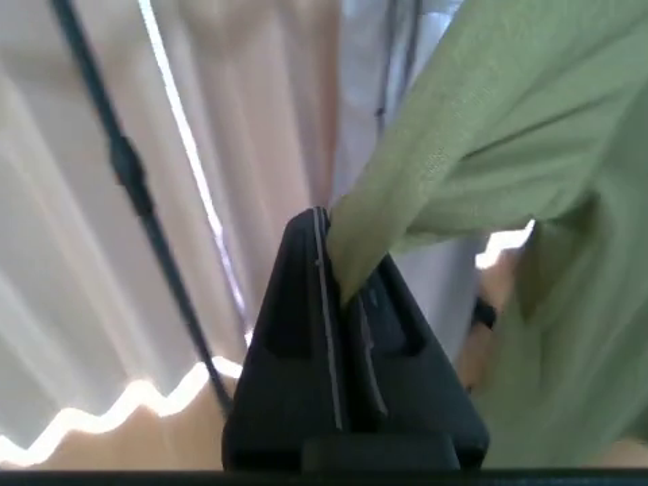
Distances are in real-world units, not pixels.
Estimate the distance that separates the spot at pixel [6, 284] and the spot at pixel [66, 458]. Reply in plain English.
It's about 51.3 cm.
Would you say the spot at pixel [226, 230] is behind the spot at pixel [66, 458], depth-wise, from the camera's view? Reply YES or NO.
NO.
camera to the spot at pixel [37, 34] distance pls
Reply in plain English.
Close to 54.2 cm.
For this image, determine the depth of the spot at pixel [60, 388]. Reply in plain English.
I'd estimate 89.7 cm.
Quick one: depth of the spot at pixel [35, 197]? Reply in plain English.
Roughly 65.1 cm from the viewpoint.
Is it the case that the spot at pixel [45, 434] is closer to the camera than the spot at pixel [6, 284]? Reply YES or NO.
NO.
